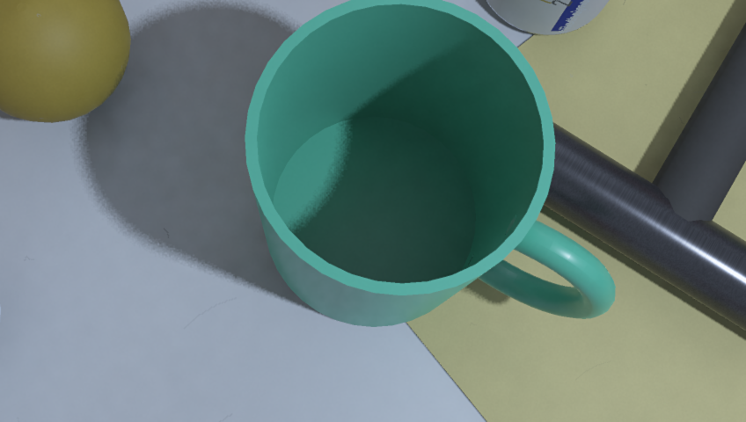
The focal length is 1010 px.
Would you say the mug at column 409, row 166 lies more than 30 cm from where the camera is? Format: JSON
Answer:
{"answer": true}
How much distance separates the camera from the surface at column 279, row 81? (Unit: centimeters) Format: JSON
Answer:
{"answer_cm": 26.9}
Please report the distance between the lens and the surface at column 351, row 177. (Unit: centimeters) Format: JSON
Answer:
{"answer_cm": 36.4}
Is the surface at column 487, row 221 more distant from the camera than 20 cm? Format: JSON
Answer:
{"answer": true}
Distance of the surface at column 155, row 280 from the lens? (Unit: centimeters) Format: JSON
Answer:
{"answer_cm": 35.8}
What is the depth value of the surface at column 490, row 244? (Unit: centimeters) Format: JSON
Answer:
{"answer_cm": 30.3}
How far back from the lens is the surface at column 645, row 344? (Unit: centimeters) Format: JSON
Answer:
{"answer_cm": 36.4}
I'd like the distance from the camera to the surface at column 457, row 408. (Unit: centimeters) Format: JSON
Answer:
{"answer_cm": 35.7}
